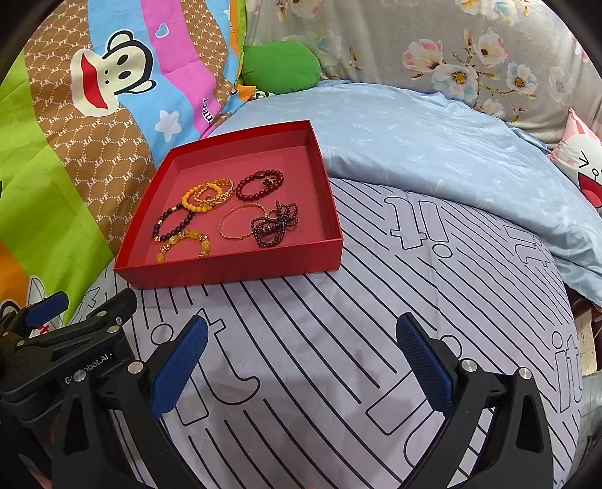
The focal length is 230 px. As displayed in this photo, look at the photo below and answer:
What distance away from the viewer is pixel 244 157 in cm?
35.6

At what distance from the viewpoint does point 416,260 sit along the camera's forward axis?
232 millimetres

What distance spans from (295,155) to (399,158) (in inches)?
6.62

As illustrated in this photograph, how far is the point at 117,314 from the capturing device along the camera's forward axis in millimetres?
107

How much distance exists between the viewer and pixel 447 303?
19.1 centimetres

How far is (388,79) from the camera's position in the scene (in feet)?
2.505

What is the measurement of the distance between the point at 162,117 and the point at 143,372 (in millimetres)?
427

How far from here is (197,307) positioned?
0.209 metres

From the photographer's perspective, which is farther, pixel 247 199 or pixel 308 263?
pixel 247 199

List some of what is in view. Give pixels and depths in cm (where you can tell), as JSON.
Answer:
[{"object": "shallow red box", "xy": [226, 271], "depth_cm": 20.8}, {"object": "pale blue duvet", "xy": [432, 143], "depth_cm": 38.1}, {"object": "floral pillow", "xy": [470, 56]}, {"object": "green cushion", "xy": [280, 66], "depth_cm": 69.1}]

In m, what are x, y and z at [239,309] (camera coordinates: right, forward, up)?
(-0.058, 0.206, -0.051)

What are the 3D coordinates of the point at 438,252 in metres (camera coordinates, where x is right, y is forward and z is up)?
(0.156, 0.236, 0.001)

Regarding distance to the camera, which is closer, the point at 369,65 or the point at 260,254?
the point at 260,254

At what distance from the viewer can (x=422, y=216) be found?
0.914 feet

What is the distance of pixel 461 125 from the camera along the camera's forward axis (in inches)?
20.63

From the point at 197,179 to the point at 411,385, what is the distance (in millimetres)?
385

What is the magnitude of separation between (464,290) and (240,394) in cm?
23.2
